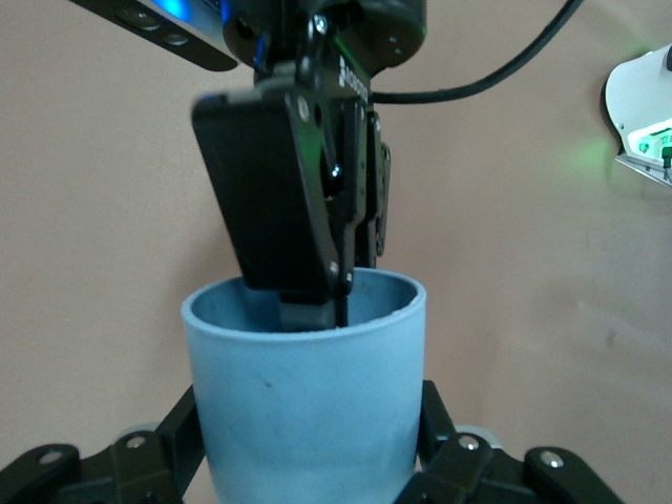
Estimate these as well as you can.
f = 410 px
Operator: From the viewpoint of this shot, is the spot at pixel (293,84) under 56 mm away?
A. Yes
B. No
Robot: B. No
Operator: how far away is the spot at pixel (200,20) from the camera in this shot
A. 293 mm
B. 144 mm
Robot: B. 144 mm
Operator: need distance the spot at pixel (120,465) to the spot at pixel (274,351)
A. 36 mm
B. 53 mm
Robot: B. 53 mm
